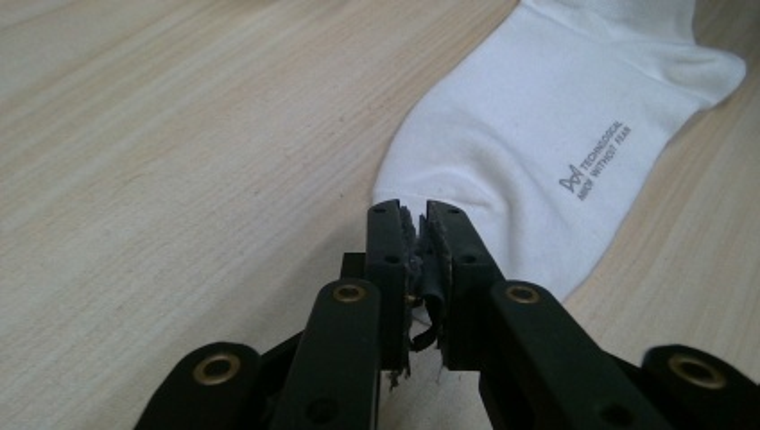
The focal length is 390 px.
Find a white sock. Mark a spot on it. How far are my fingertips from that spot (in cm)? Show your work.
Where the fingertips would meet: at (413, 241), depth ≈ 11.4 cm
White sock: at (531, 138), depth ≈ 14.3 cm
Ahead = object depth - fingertip depth = 14.3 - 11.4 = 2.9 cm
Right of the fingertips ≈ 4.6 cm
Down from the fingertips ≈ -3.6 cm
Total distance = √(ahead² + right² + down²) = √(2.9² + 4.6² + (-3.6)²) = 6.5 cm
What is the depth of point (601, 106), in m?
0.155
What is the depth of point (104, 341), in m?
0.096
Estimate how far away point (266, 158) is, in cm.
12.3
